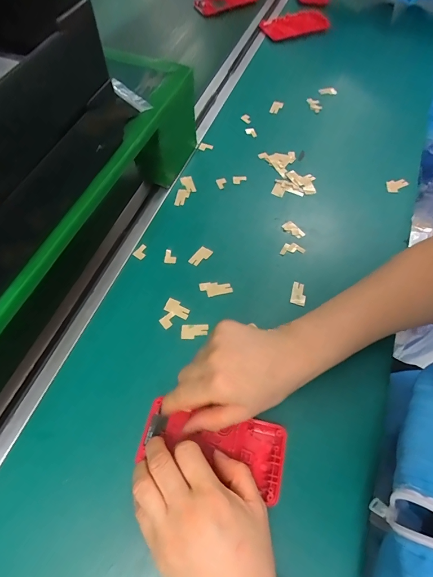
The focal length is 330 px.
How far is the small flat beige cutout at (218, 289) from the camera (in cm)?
37.1
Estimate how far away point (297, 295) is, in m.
0.36
